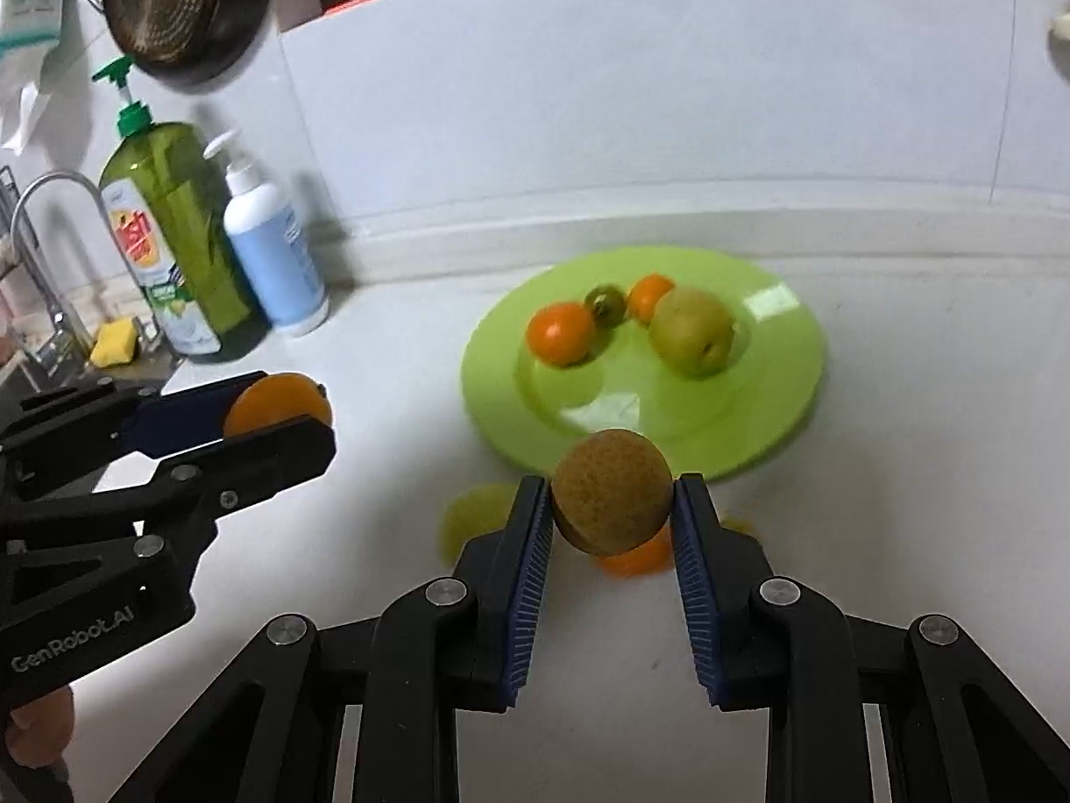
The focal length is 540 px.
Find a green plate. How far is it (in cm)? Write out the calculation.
Pixel: (532, 408)
Endpoints: (463, 358), (822, 363)
Apparent size = √((822 - 463)² + (363 - 358)²) = 359 px
Real size ≈ 22.2 cm
Distance from the camera = focal length · real size / apparent size = 540 · 22.2 / 359 = 33.4 cm
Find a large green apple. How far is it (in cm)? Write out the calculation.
Pixel: (692, 329)
Endpoints: (679, 373), (705, 291)
Apparent size = √((705 - 679)² + (373 - 291)²) = 86 px
Real size ≈ 4.9 cm
Distance from the camera = focal length · real size / apparent size = 540 · 4.9 / 86 = 30.8 cm
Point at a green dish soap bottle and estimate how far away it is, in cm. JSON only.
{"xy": [166, 198], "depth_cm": 31.5}
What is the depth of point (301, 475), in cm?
13.1
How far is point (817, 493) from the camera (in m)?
0.254
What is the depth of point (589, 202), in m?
0.427
